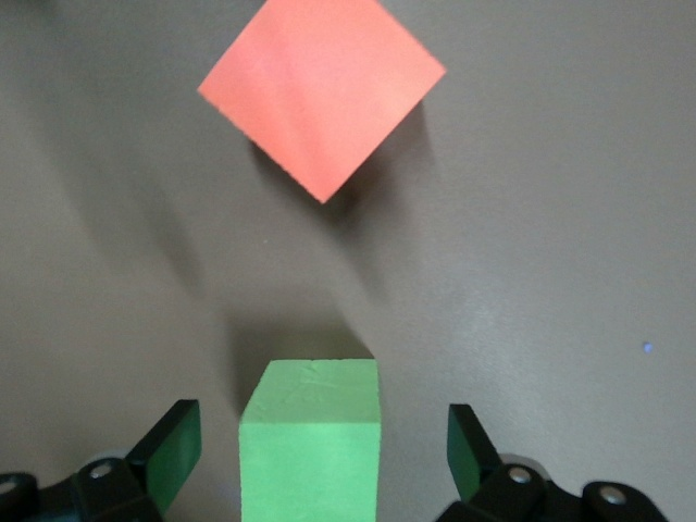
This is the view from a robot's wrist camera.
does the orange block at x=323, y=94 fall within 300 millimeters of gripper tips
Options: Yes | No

Yes

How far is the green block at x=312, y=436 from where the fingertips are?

12 millimeters.

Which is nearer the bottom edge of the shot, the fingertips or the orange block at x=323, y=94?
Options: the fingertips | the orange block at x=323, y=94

the fingertips

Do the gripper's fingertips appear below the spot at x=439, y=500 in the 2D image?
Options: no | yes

no

